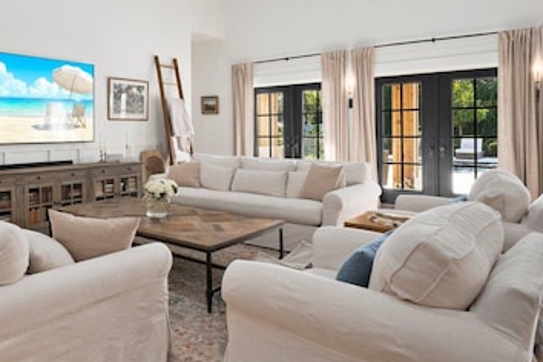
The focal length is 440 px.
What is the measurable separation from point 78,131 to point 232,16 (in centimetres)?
370

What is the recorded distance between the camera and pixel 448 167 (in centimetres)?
647

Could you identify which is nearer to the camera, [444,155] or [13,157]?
[13,157]

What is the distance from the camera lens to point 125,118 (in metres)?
6.02

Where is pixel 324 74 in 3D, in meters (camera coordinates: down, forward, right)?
(-1.62, 6.82, 0.75)

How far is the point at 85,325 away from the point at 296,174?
351 centimetres

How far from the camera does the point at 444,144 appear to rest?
647 cm

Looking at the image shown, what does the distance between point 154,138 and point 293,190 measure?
2.71m

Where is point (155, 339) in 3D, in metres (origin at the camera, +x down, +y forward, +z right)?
(0.73, 2.08, -0.55)

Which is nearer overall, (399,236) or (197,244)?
(399,236)

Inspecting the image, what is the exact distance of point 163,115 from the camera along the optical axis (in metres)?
6.60

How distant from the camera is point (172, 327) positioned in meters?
2.63

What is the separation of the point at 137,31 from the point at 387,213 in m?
4.25

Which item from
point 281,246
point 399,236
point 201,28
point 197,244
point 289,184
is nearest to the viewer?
point 399,236

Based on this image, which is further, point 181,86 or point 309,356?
point 181,86

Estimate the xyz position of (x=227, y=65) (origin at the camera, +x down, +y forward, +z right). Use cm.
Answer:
(-207, 774, -79)

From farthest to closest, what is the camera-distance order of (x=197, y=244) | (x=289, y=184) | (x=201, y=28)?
1. (x=201, y=28)
2. (x=289, y=184)
3. (x=197, y=244)

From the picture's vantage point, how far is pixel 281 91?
7590 mm

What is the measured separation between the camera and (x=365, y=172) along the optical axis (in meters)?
5.08

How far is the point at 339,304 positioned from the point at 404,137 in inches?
217

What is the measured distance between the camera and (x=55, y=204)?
15.5 ft

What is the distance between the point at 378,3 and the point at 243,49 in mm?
2278

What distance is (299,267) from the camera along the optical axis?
287 cm
